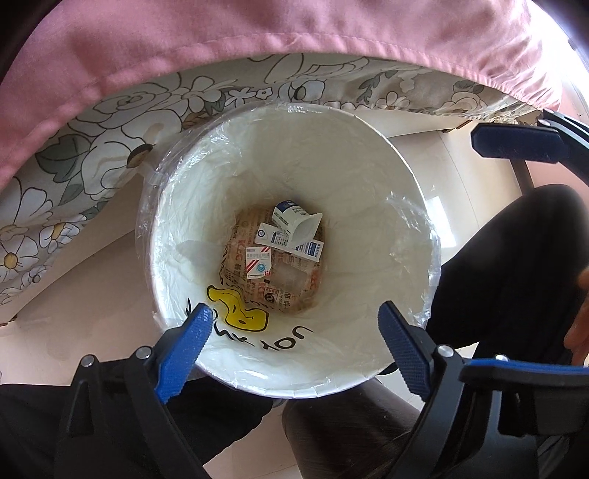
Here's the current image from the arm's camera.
The spot at (339,264) sits 362 millimetres from the camera.
The spot at (251,380) sits 147 millimetres from the camera.
The spot at (414,371) sits 68 millimetres from the camera.
The spot at (249,384) sits 142 millimetres from the camera.
The spot at (217,184) sits 220 millimetres from the camera.
The spot at (192,88) sits 91 millimetres from the camera.
The real-world distance between the spot at (217,184) and the spot at (192,88) is approximately 134 millimetres.
